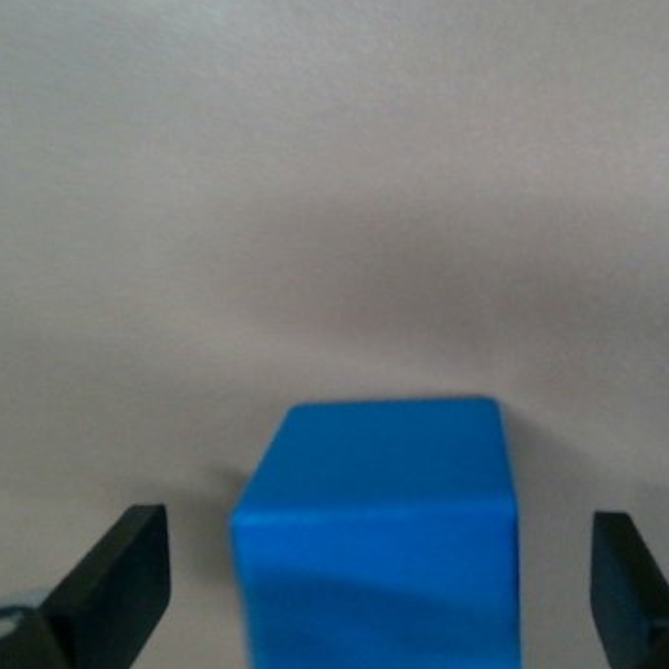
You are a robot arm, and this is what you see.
Work out how far the blue block is from the camera's viewpoint. Use m.

approx. 0.127 m

Alignment to the blue block, two components please: lateral and vertical. Use m.

left by 0.000 m / up by 0.018 m

